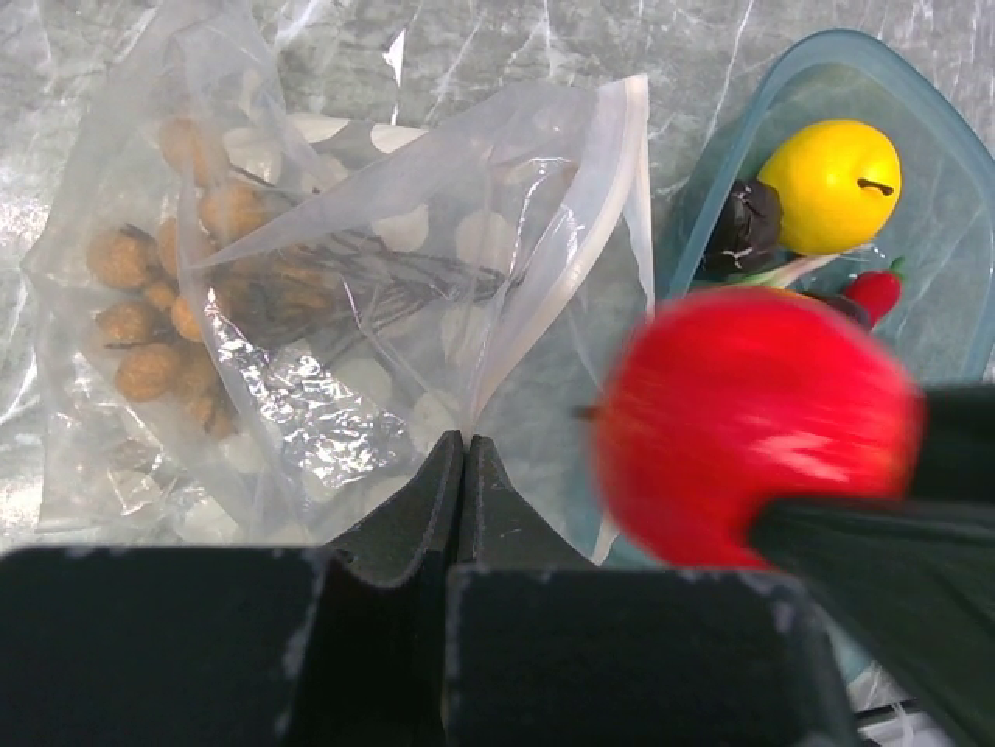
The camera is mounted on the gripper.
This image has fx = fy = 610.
If someone looks at this photo as it is, which side, left or right, should they search for the red apple?
A) right
B) left
=> A
To shove the red chili at 876,288 toward the middle of the image, which side of it do you press on, right or left?
A) right
B) left
=> A
Would the red apple appear on the right or left if this photo were shown mirrored?
A) left
B) right
=> A
If depth is the z coordinate along the optical axis, pointing away from the lens, is the depth of the red chili at 876,288 higher than that of the red apple?
A) no
B) yes
=> B
Would a student be correct in claiming the camera is closer to the red apple than to the red chili at 876,288?
A) no
B) yes
=> B
